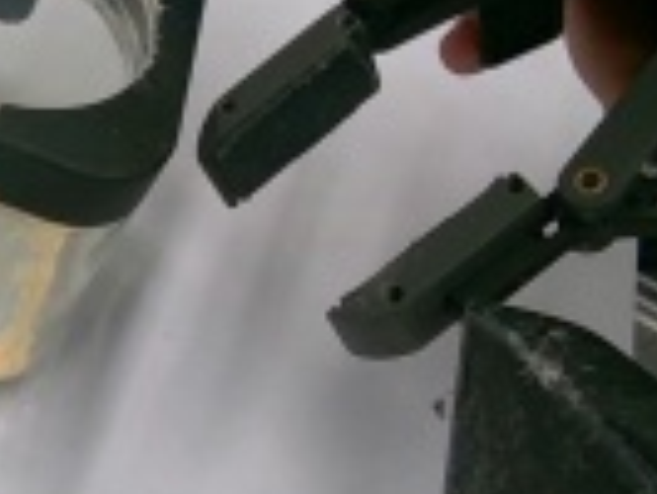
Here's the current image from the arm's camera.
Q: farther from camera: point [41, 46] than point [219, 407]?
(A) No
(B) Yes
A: (A) No
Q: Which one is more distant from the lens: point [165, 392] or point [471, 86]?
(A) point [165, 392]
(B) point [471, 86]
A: (B) point [471, 86]
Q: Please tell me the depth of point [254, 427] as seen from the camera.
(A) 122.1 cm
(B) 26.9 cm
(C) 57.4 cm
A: (B) 26.9 cm
